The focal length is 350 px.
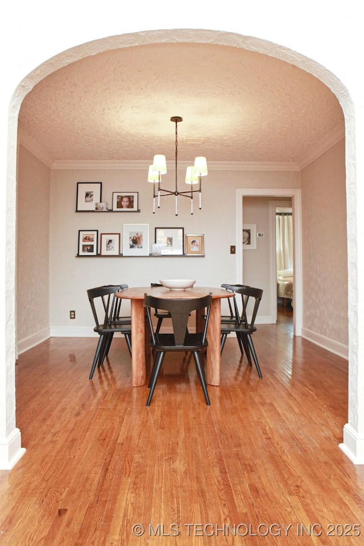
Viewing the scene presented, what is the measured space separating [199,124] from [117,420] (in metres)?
3.00

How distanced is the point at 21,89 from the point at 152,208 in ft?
10.8

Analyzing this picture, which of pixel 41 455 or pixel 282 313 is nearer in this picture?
pixel 41 455

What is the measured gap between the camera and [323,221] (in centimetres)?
432

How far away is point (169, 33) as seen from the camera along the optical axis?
1.78 meters

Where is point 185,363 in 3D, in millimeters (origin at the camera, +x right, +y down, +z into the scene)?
(37, 905, 3551)

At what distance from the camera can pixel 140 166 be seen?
502 cm

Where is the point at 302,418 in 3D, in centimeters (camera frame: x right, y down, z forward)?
(76, 92, 223)

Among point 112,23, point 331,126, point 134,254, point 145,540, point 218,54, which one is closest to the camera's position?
point 145,540

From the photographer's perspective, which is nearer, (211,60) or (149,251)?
(211,60)

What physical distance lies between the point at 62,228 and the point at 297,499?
448cm

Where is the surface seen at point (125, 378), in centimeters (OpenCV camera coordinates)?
(-49, 91, 306)

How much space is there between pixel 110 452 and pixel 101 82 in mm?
2689

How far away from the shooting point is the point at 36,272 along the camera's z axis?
4543 millimetres

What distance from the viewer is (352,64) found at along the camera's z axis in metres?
1.78

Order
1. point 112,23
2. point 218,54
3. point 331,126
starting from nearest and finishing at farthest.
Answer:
1. point 112,23
2. point 218,54
3. point 331,126

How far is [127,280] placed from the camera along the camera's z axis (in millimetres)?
5066

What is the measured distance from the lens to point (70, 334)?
16.5 ft

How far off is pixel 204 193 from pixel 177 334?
307 cm

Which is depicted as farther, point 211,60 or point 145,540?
point 211,60

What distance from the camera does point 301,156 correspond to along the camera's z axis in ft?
15.5

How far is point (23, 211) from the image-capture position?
4.12 metres

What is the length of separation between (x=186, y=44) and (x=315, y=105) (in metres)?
1.47
